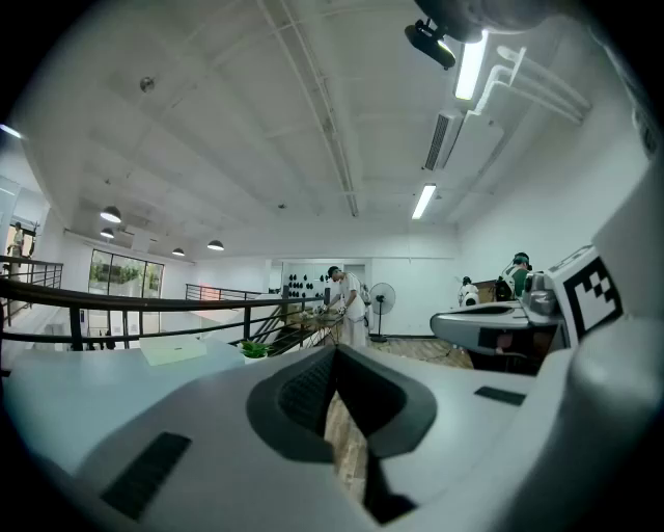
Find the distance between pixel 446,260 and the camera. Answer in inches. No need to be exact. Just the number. 141
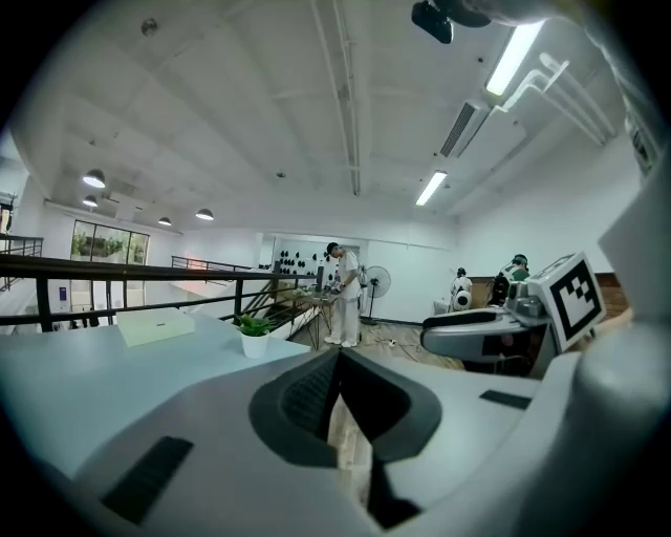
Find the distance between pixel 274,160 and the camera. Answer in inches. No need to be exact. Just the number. 124
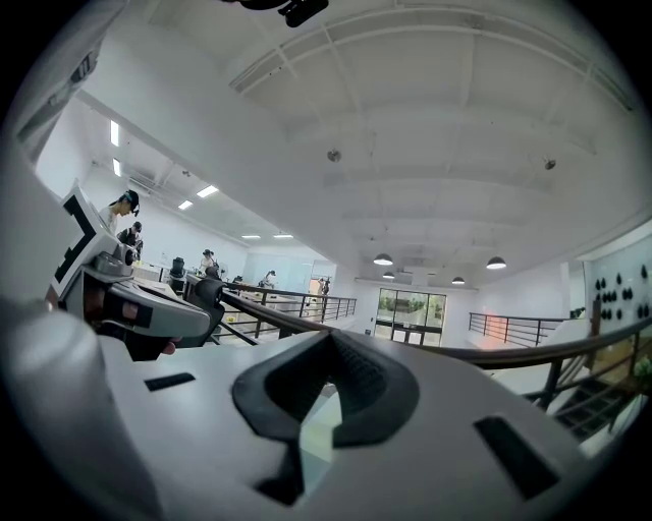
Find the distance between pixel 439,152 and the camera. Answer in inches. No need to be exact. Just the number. 78
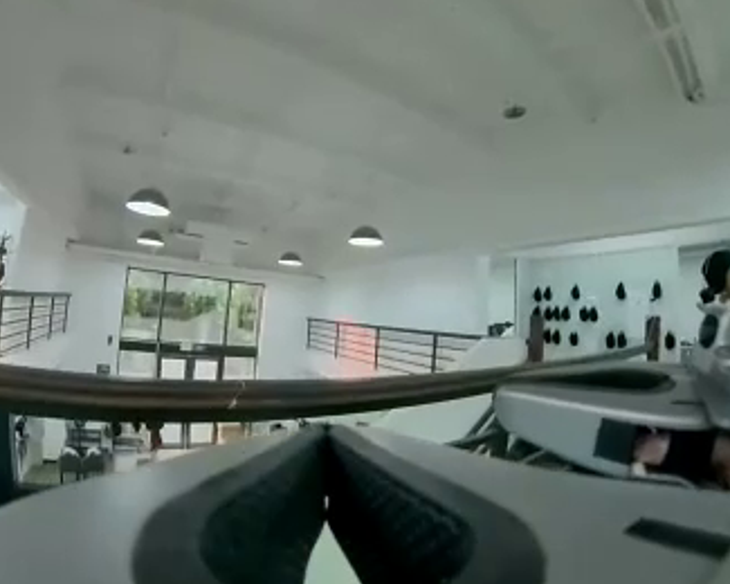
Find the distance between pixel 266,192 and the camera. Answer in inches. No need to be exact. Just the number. 222
